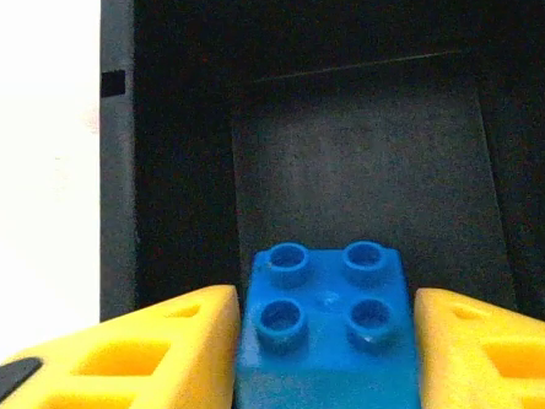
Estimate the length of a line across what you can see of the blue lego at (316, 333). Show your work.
Real span ≈ 2.9 cm
Endpoints: (241, 333), (414, 333)
Apparent span = 414 − 241 = 173 px
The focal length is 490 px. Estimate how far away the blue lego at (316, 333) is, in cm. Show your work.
Depth = focal length × real span / apparent span = 490 × 2.9 / 173 = 8.2 cm
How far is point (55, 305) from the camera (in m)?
0.194
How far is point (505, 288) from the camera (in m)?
0.168
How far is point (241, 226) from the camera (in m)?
0.187
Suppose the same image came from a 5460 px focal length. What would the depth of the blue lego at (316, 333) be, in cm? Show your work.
Depth = focal length × real span / apparent span = 5460 × 2.9 / 173 = 91.5 cm
